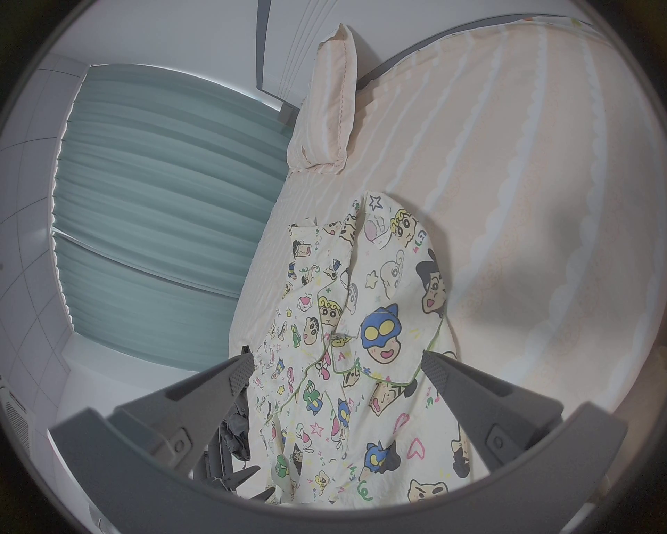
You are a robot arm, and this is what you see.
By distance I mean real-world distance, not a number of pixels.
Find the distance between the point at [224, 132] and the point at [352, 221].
About 154.7 cm.
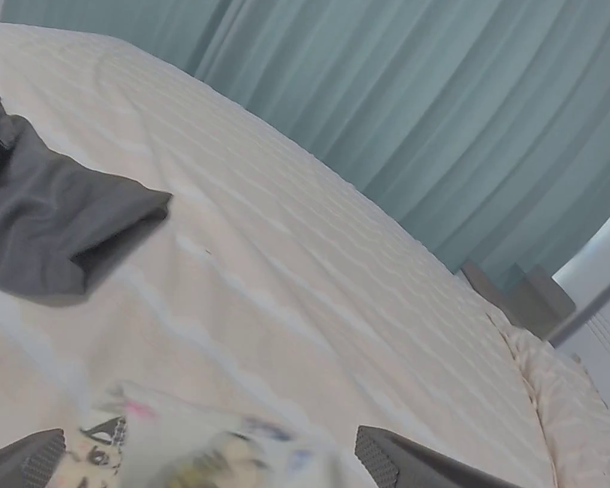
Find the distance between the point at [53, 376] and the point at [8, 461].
About 7.7 cm.
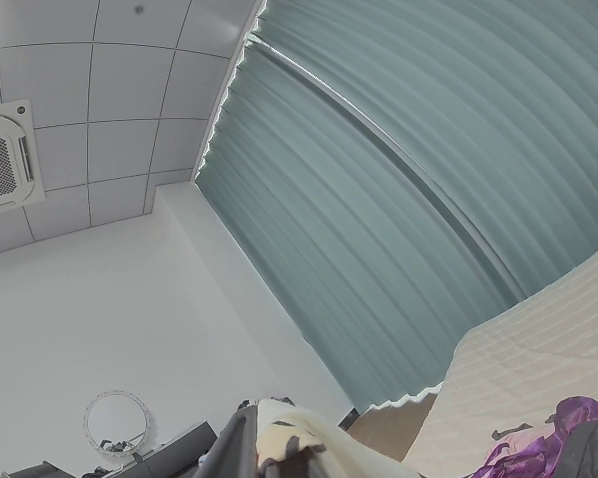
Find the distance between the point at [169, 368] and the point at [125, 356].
About 37.6 cm.
